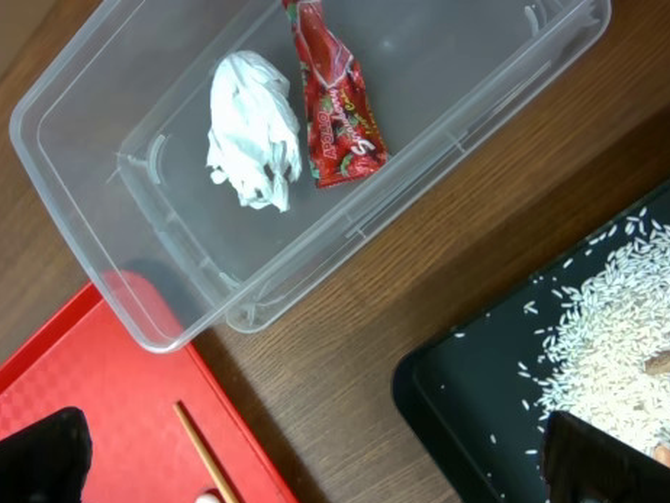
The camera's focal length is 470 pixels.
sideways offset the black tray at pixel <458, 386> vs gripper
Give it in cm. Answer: right 9.3 centimeters
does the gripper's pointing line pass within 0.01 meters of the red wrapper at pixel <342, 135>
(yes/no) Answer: no
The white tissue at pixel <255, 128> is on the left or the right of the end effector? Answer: left
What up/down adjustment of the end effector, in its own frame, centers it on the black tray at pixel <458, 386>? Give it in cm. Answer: down 13.1 centimeters
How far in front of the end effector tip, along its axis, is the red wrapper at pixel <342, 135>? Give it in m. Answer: 0.241 meters
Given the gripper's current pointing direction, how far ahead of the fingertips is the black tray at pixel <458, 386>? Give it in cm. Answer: 17.3 centimeters
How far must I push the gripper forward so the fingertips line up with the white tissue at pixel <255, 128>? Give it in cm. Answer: 25.2 centimeters
